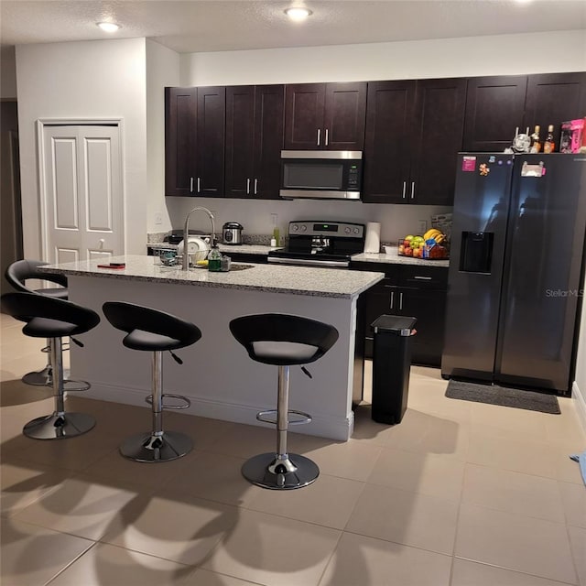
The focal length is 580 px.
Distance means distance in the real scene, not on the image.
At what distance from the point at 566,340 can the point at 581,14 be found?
2435mm

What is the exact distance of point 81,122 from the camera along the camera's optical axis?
571 cm

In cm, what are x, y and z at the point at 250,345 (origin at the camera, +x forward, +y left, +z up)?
(276, 20, -25)

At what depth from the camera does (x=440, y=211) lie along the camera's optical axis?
210 inches

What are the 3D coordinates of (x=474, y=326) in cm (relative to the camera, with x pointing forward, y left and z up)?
(453, -142, -26)

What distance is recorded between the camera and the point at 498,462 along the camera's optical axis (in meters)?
3.22

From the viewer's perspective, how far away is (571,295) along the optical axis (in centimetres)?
427

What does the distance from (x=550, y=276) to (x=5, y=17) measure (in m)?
4.87

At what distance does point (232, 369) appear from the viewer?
3637mm

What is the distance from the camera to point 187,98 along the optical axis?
5.69m

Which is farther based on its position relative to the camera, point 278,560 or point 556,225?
point 556,225

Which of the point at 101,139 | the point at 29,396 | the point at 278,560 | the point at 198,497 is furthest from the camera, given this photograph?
the point at 101,139

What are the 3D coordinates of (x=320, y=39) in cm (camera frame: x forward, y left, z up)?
(526, -24, 229)

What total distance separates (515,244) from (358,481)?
91.5 inches

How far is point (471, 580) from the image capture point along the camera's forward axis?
2.20 metres

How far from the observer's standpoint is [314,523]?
8.37ft

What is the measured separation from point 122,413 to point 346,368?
4.91 feet

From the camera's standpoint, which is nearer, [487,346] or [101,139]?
[487,346]

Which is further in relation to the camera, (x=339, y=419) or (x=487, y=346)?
(x=487, y=346)

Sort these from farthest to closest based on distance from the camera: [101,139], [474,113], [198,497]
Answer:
[101,139] → [474,113] → [198,497]

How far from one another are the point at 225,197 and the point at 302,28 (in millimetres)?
1694

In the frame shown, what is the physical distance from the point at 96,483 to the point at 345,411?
141 cm

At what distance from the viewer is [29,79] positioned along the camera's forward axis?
19.3 feet
